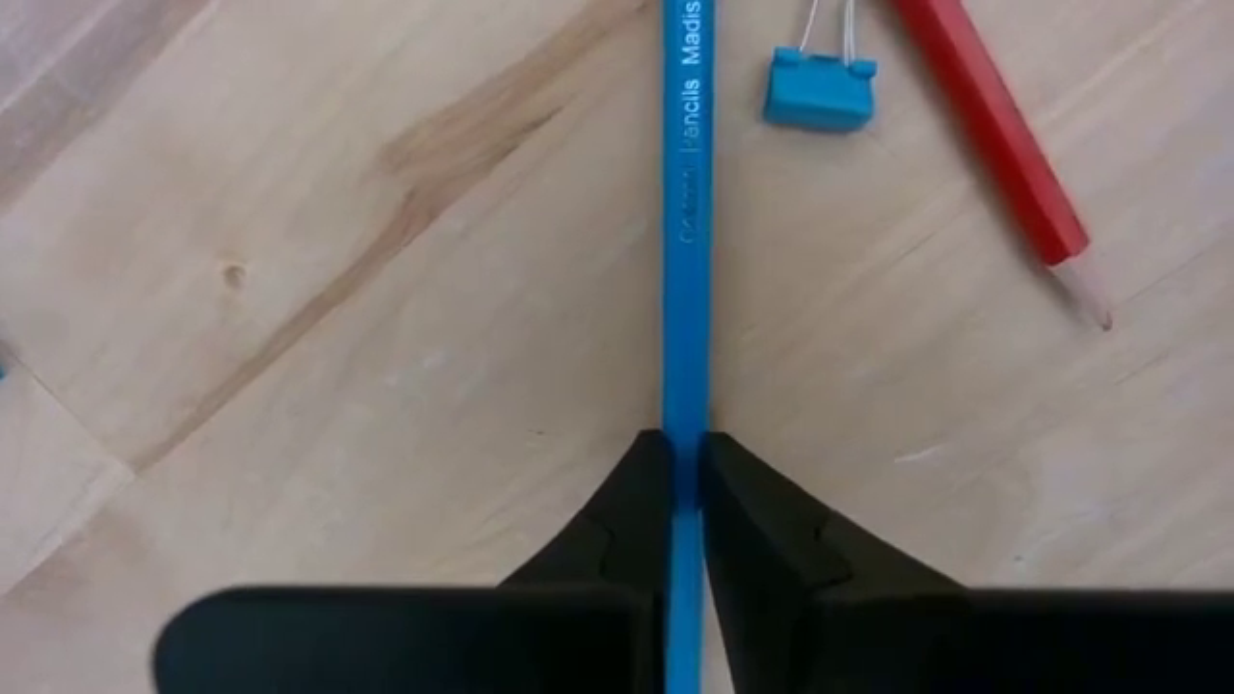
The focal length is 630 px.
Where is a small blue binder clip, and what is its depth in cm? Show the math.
Location: (820, 85)
Edges: (772, 62), (876, 67)
Size in the image = sqrt((876 - 772)^2 + (67 - 62)^2) = 104 px
Real size: about 1.5 cm
Distance from the camera = focal length * real size / size in the image = 630 * 1.5 / 104 = 9.1 cm
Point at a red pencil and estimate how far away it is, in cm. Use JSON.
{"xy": [939, 27], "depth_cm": 9.1}
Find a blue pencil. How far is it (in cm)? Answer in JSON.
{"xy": [697, 373], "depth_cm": 10.2}
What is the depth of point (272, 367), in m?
0.108
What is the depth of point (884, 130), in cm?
9.8
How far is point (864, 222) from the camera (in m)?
0.101
